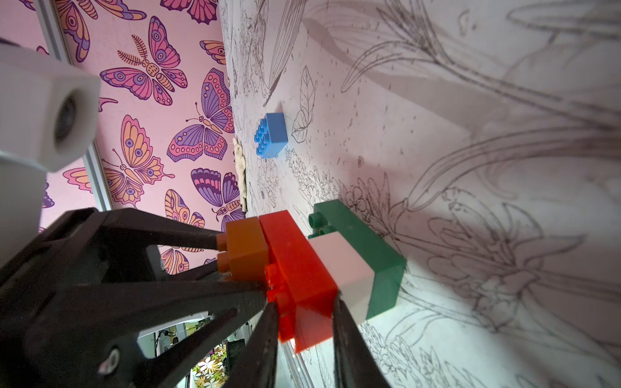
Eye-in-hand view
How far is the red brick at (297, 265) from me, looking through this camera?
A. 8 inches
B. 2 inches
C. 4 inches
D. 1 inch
C. 4 inches
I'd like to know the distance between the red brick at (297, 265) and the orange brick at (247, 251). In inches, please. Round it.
1 inch
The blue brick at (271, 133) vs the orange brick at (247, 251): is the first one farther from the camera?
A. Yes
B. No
A. Yes
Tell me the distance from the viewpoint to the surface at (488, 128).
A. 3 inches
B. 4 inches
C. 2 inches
A. 3 inches
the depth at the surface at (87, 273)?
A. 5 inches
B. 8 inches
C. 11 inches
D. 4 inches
D. 4 inches
